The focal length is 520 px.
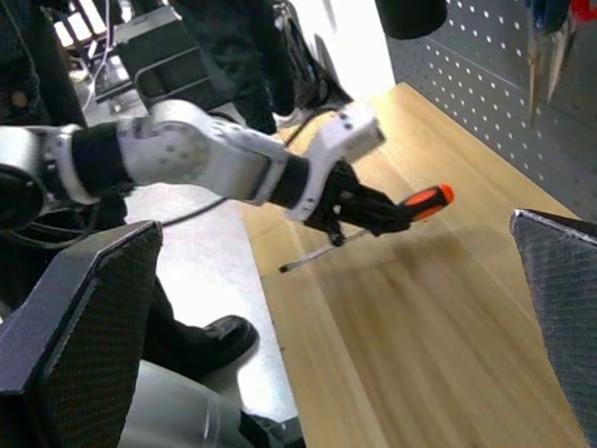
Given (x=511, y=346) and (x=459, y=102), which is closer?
(x=511, y=346)

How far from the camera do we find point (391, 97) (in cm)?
74.4

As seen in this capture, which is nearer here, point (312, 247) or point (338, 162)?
point (338, 162)

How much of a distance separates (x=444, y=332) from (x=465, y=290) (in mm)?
46

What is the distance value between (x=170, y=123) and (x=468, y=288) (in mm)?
276

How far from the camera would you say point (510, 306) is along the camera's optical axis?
0.41 m

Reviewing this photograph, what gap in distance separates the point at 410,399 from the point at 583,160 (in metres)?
0.24

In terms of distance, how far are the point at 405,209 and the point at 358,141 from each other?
0.09m

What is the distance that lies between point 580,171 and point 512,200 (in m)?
0.08

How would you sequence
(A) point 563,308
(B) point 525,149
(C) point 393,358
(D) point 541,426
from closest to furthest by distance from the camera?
(A) point 563,308 < (D) point 541,426 < (C) point 393,358 < (B) point 525,149

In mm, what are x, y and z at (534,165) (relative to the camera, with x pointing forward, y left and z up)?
(498, -229, 57)

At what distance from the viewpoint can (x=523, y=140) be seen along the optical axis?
0.50 metres

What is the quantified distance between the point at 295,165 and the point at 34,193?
0.687ft

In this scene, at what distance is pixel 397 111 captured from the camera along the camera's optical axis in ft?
2.31

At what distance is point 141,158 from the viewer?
40.0 centimetres

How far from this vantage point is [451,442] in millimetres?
341

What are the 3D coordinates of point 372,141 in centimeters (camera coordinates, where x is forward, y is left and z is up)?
(44.0, -6.4, 7.1)

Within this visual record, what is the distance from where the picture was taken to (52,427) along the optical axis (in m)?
0.06

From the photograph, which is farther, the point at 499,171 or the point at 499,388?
the point at 499,171

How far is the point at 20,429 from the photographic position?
60 millimetres

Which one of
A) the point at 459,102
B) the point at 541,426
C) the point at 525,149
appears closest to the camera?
the point at 541,426

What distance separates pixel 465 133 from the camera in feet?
2.02

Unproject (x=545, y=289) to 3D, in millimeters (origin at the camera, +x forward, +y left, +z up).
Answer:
(94, -44, -12)
